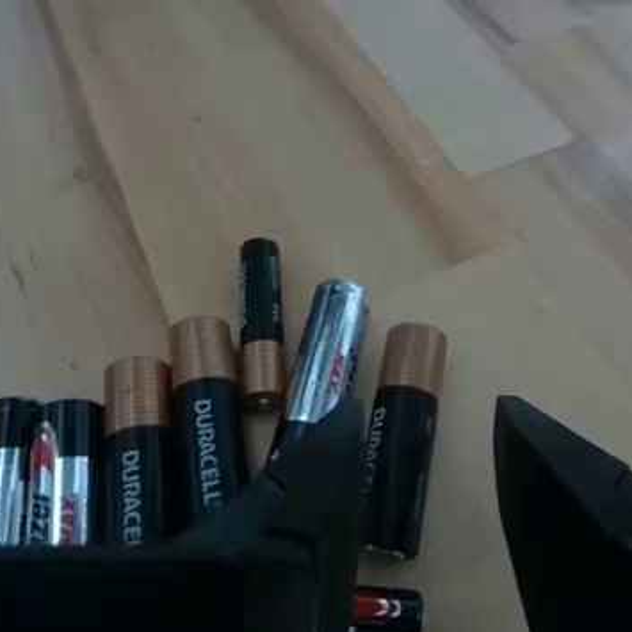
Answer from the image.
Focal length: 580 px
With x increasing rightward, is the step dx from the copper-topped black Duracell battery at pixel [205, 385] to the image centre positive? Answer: yes
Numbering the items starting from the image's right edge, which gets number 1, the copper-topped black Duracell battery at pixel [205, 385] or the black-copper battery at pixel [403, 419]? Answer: the black-copper battery
